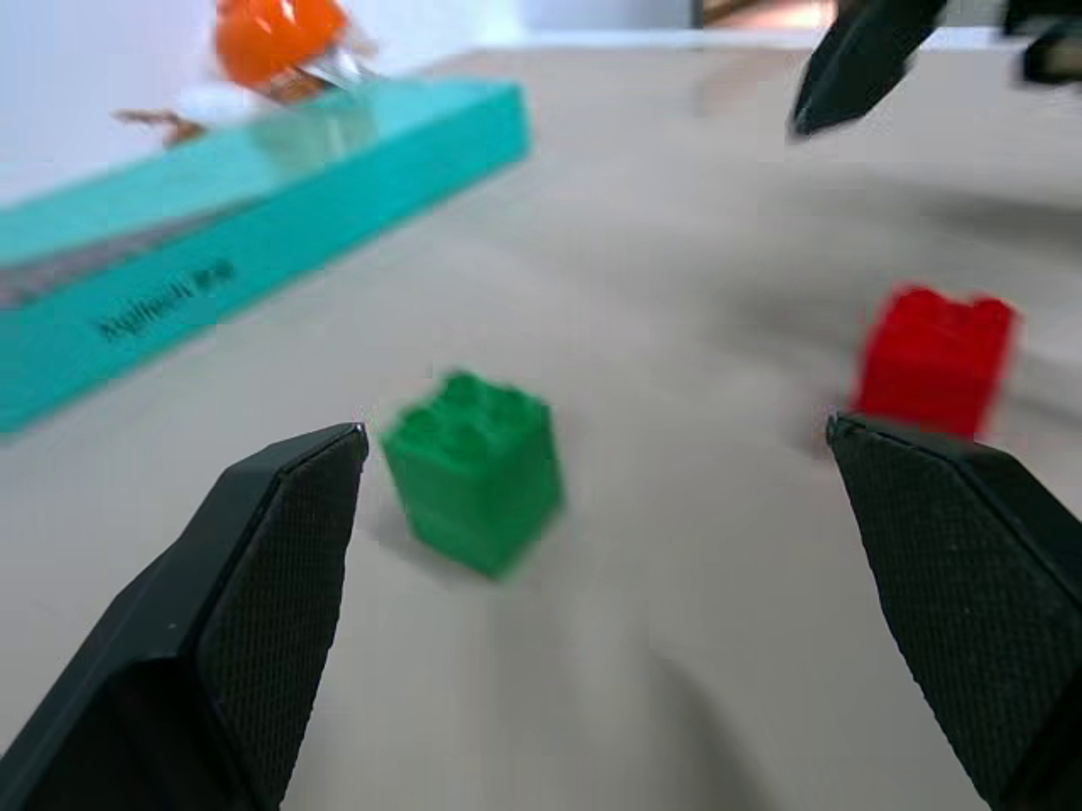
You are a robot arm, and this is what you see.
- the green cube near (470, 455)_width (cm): 4
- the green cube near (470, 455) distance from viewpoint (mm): 146
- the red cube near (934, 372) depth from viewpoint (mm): 152
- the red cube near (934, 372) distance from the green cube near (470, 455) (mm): 108
